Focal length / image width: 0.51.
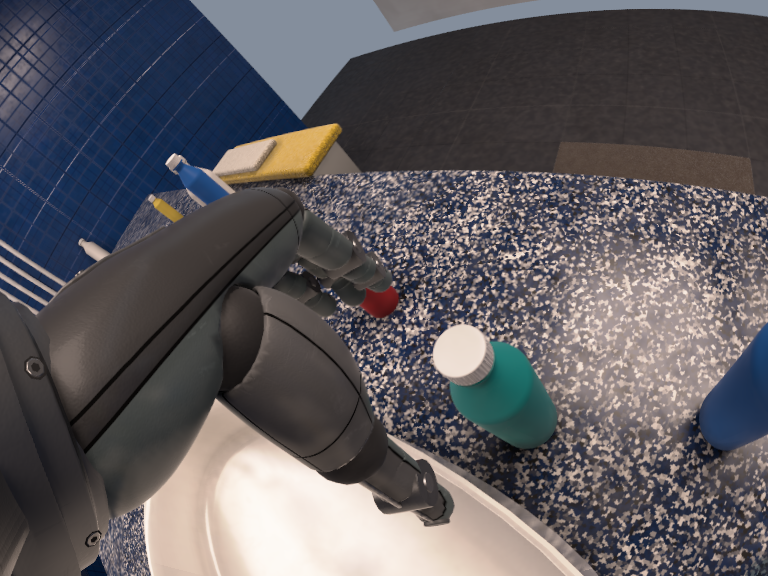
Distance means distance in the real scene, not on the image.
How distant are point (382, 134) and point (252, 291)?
8.283 ft

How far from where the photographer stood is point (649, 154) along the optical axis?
4.337 feet

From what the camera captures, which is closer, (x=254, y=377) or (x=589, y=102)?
(x=254, y=377)

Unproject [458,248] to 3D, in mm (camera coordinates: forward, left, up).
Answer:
(518, -100, 53)

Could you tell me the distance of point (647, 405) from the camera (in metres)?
0.303

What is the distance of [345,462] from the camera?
105mm

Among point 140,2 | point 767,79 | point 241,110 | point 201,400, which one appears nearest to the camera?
point 201,400

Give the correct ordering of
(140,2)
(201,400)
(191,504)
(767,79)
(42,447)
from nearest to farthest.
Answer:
1. (42,447)
2. (201,400)
3. (191,504)
4. (767,79)
5. (140,2)

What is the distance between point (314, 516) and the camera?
41.2 centimetres

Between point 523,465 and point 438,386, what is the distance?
135 millimetres

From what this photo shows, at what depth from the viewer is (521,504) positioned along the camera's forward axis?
32.2 centimetres

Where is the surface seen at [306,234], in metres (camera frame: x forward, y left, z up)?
(0.152, 0.031, 0.021)

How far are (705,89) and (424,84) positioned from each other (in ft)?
6.013

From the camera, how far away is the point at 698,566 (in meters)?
0.199

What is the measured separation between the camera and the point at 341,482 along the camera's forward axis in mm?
111

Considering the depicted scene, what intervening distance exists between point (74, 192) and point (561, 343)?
2.202m

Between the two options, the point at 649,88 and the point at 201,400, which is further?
the point at 649,88

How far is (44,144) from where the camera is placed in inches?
53.11

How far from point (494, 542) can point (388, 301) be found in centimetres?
31.6

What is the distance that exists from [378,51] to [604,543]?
393.1cm

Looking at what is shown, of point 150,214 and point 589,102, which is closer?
point 150,214

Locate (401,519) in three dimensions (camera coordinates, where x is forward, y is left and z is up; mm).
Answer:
(362, -18, -244)

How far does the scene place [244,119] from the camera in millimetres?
2229
